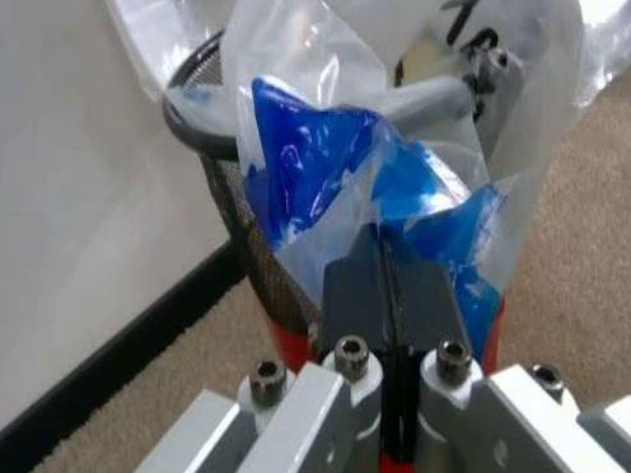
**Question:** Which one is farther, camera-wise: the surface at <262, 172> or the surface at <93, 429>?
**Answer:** the surface at <93, 429>

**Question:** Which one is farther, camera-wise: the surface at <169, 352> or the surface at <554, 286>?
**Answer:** the surface at <169, 352>

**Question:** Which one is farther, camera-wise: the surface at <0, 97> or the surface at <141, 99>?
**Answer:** the surface at <141, 99>

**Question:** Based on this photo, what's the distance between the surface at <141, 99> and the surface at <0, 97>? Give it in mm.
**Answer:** 120 millimetres

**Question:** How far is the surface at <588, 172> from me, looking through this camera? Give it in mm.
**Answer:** 545 millimetres

